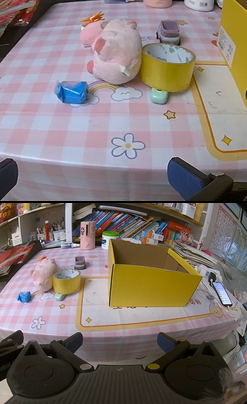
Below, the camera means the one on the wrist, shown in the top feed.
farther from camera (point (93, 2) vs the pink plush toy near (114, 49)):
Point (93, 2)
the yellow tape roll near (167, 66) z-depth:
31.1 cm
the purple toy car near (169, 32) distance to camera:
43.0 cm
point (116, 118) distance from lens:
31.0 cm
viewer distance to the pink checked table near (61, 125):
30.2 cm
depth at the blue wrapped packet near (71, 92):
32.1 cm
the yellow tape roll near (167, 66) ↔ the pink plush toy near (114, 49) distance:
7.5 cm
